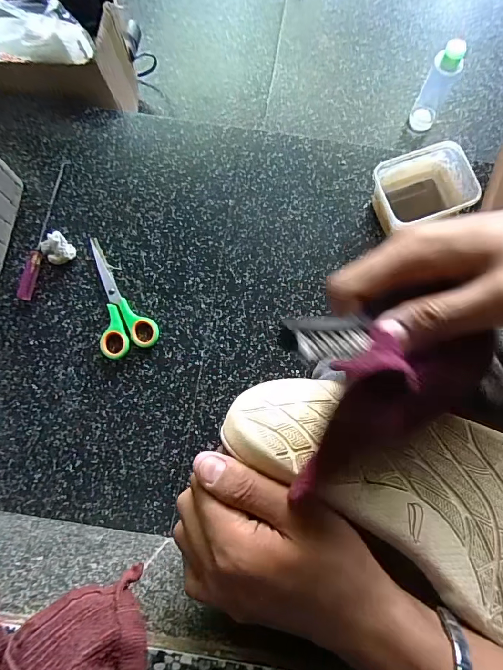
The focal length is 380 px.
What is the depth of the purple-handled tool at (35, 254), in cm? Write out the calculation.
Edge pixels: (62, 163), (22, 300)
True size parallel to the image plane ~ 17.3 cm
Apparent size = sqrt((62 - 22)**2 + (300 - 163)**2) = 143 px
Distance = focal length * true size / apparent size = 380 * 17.3 / 143 = 46.0 cm
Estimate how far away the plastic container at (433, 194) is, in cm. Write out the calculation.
Edge pixels: (371, 204), (474, 171)
True size parallel to the image plane ~ 12.6 cm
Apparent size = sqrt((474 - 371)**2 + (204 - 171)**2) = 108 px
Distance = focal length * true size / apparent size = 380 * 12.6 / 108 = 44.3 cm
